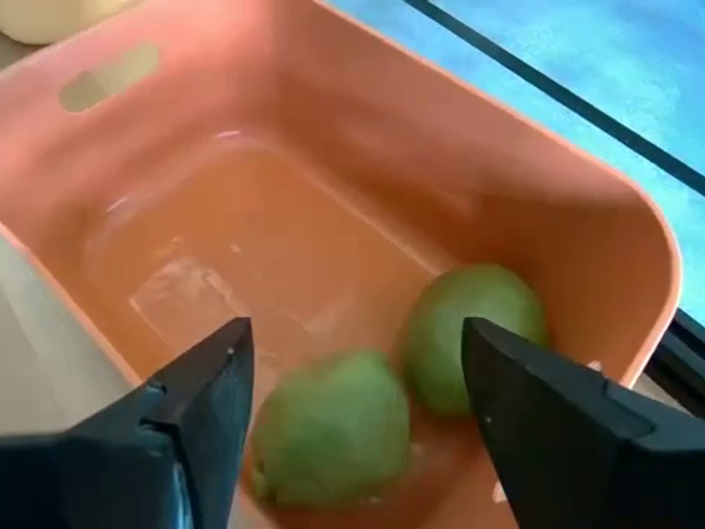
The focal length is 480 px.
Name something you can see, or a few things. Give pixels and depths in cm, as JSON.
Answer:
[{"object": "lime", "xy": [331, 426], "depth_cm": 14.4}]

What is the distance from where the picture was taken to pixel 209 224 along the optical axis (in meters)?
0.217

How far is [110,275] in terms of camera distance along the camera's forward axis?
0.657 ft

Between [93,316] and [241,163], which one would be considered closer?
[93,316]

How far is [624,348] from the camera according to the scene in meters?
0.123

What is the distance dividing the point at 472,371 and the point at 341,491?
0.231ft

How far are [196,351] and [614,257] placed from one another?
12.4cm

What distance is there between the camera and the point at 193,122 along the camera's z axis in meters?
0.225

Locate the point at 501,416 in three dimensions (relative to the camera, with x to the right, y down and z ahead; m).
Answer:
(0.027, 0.028, 0.090)

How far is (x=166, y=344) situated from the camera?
0.612 ft

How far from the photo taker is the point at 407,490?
16.1 centimetres

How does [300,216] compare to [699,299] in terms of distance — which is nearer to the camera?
[300,216]

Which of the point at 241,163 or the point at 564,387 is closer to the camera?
the point at 564,387

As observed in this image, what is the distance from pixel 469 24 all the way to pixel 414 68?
1869 mm

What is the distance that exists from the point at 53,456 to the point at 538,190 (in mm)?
161

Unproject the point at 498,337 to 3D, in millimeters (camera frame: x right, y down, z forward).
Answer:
(28, 14, 95)

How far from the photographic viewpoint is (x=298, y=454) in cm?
14.3

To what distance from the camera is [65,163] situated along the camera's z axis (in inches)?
7.31
